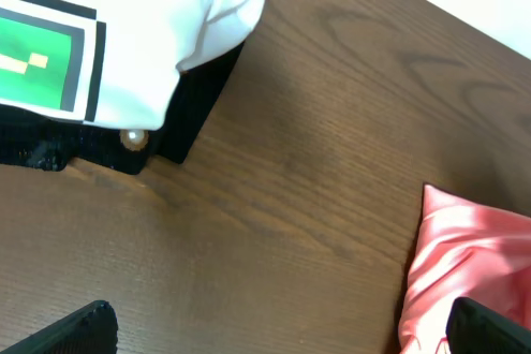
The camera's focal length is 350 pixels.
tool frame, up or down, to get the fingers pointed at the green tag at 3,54 up
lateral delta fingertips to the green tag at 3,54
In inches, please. 6.1in to the left
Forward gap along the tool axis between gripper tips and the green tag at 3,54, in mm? 142mm
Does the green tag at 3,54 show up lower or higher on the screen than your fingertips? higher
